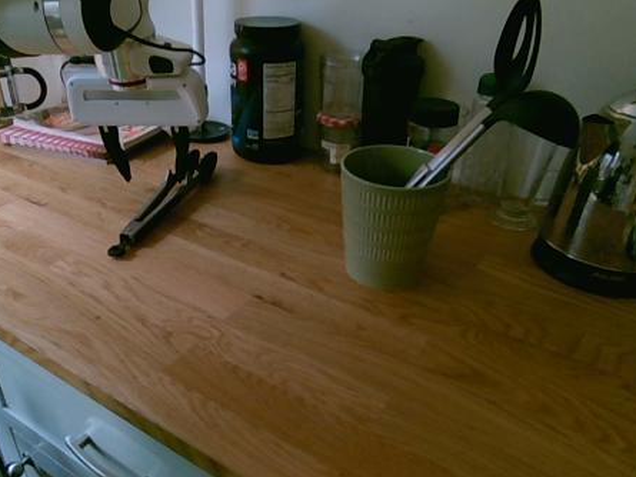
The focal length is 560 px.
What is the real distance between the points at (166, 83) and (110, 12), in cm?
13.9
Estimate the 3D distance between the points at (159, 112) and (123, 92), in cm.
5.5
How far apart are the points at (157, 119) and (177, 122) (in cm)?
2.9
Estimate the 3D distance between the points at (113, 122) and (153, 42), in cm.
13.2
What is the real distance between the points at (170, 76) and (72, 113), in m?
0.175
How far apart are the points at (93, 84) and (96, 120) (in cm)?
5.4
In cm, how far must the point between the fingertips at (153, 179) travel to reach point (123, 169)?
4.7
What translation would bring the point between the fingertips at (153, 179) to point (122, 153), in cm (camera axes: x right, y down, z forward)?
-4.3, -3.6, -2.2
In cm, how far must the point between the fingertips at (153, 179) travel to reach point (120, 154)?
6.1
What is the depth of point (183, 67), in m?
0.730
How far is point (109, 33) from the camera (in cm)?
62.1
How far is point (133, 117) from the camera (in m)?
0.791
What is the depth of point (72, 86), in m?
0.779
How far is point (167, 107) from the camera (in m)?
0.772
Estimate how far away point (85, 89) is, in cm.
77.9
